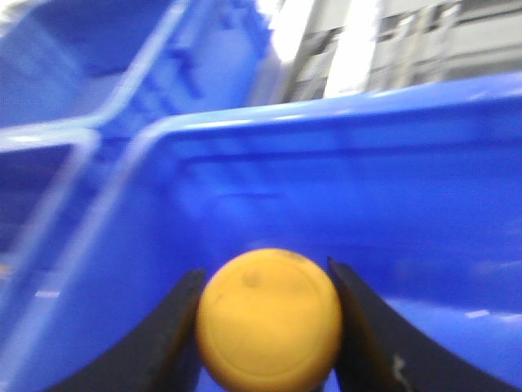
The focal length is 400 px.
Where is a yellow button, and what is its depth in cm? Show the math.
Pixel: (269, 318)
Endpoints: (196, 320), (341, 320)
Apparent size = 341 - 196 = 145 px
Actual size ~ 3.4 cm
Distance = focal length * actual size / apparent size = 400 * 3.4 / 145 = 9.4 cm
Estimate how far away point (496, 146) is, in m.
0.21
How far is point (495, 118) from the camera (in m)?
0.19
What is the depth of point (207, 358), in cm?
9.2
